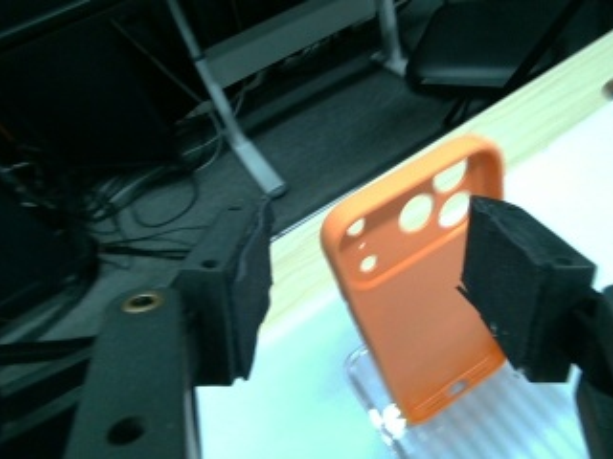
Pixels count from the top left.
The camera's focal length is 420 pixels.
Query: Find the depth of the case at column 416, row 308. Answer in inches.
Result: 7.3 inches
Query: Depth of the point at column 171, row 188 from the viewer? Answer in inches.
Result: 62.9 inches
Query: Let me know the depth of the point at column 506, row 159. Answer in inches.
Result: 14.6 inches
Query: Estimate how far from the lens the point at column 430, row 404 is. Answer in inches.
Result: 9.0 inches
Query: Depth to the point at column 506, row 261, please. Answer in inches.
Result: 3.4 inches
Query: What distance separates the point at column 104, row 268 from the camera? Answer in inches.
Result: 55.5 inches
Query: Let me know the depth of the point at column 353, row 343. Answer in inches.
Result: 10.8 inches
